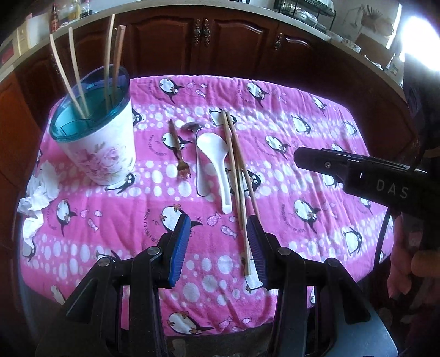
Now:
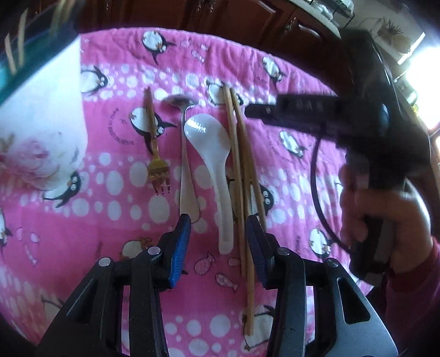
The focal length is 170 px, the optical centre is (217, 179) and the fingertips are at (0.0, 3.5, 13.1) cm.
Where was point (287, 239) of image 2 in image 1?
[273, 205]
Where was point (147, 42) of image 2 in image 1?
[164, 87]
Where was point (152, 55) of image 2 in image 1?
[169, 96]
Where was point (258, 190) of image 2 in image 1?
[247, 175]
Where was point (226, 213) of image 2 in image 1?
[226, 189]
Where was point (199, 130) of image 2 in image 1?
[207, 143]
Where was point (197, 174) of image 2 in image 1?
[207, 168]
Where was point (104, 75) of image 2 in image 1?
[138, 113]
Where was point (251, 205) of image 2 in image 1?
[243, 184]
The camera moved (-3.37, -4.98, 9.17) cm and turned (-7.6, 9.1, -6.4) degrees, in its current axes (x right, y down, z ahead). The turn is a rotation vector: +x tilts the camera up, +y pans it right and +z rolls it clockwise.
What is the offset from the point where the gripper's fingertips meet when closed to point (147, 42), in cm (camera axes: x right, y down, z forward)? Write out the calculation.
In image 1: (164, 87)
Lens distortion: too large to triangulate
Depth by eye ≈ 16.7 cm
Right of the camera ≈ -9.9 cm
Down from the camera ≈ -19.5 cm
Offset = (right, down, depth) − fingertips = (-9.9, -19.5, 16.7) − (0.0, 3.5, 13.1) = (-9.9, -23.0, 3.6) cm
Is that point where the fingertips would close? no
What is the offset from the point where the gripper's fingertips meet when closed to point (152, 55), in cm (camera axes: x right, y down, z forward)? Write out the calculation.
In image 1: (169, 96)
Lens distortion: too large to triangulate
Depth by eye ≈ 17.7 cm
Right of the camera ≈ -9.1 cm
Down from the camera ≈ -17.4 cm
Offset = (right, down, depth) − fingertips = (-9.1, -17.4, 17.7) − (0.0, 3.5, 13.1) = (-9.1, -20.9, 4.6) cm
Is that point where the fingertips would close? no
